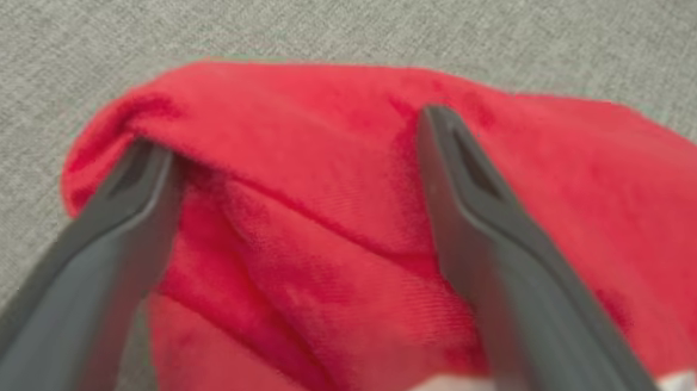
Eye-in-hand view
Question: For this photo, is the surface at (x=493, y=44) or the surface at (x=623, y=216) closer to the camera?
Answer: The surface at (x=623, y=216)

Question: Tell me the depth offset from the surface at (x=30, y=304) to the surface at (x=346, y=18).
Answer: 0.089m

Question: Find the distance between the surface at (x=683, y=0) and the camera.
Answer: 0.191m

